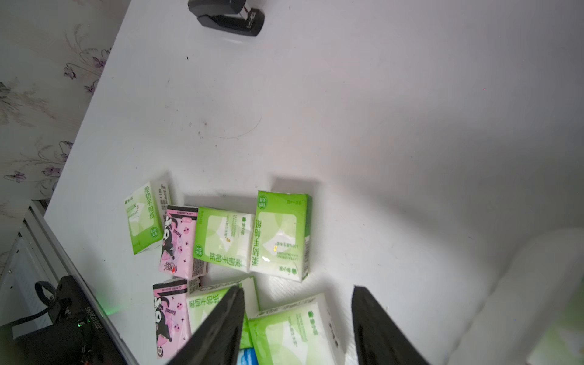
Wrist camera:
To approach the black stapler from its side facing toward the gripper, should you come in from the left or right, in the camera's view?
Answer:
Right.
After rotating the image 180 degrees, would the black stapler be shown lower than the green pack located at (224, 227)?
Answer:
Yes.
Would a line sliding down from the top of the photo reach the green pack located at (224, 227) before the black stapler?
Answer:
No.
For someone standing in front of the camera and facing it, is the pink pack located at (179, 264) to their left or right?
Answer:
Right.
